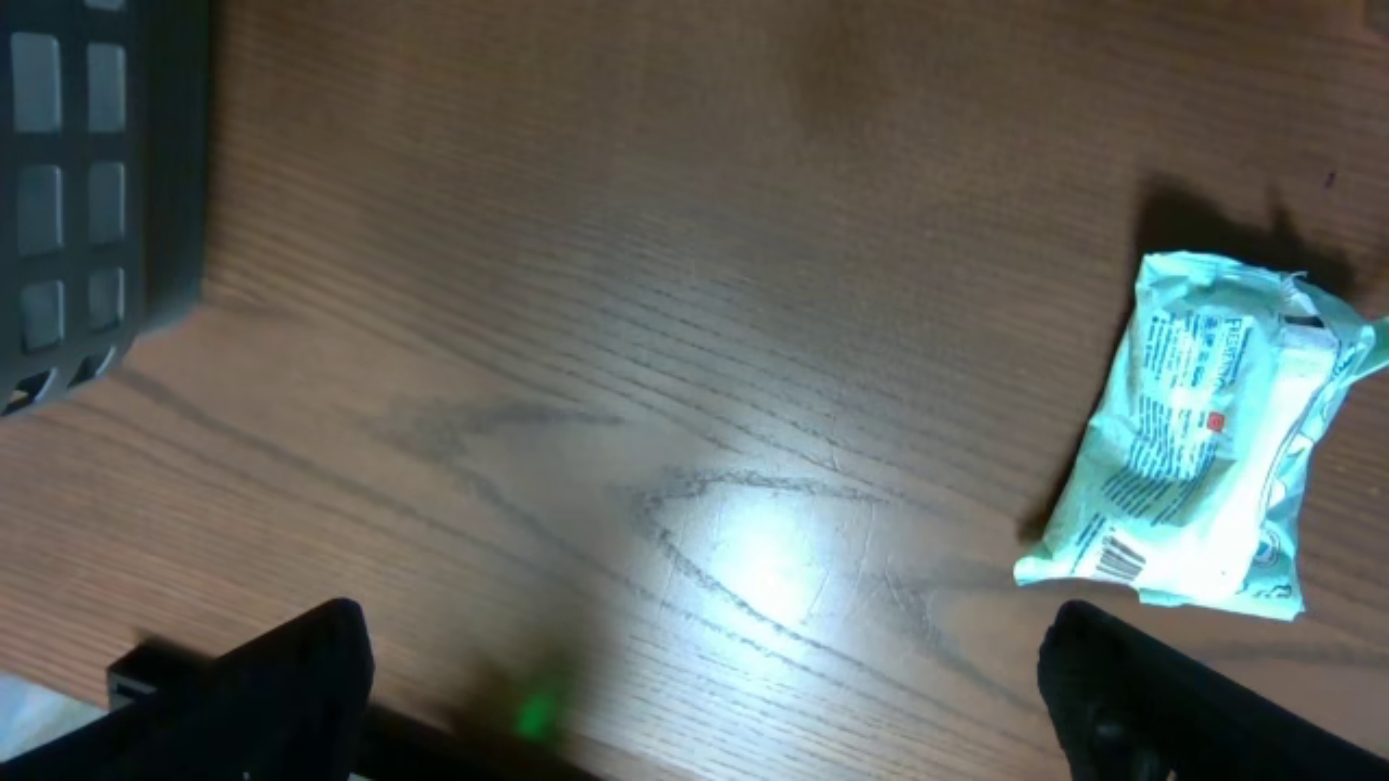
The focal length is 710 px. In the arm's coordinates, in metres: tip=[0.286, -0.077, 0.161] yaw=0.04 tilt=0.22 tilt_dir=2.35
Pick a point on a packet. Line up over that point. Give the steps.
Packet: at (1246, 348)
Where the gripper would land: (768, 346)
Offset right in the picture ≈ 0.139 m
Offset up in the picture ≈ 0.015 m
Picture right, in the arm's axes = (cos(yaw), sin(yaw)) = (cos(0.04), sin(0.04)) = (0.999, 0.040)
Picture up, in the arm's axes = (-sin(yaw), cos(yaw)) = (-0.040, 0.999)
Move = offset right * picture right + offset up * picture up = 0.139 * (0.999, 0.040) + 0.015 * (-0.040, 0.999) = (0.138, 0.021) m
New position = tip + move = (0.286, -0.077) + (0.138, 0.021) = (0.424, -0.056) m
Length of the move = sqrt(0.138^2 + 0.021^2) = 0.140 m
Lined up to begin with (within 0.02 m)? 0.140 >= 0.02, so no
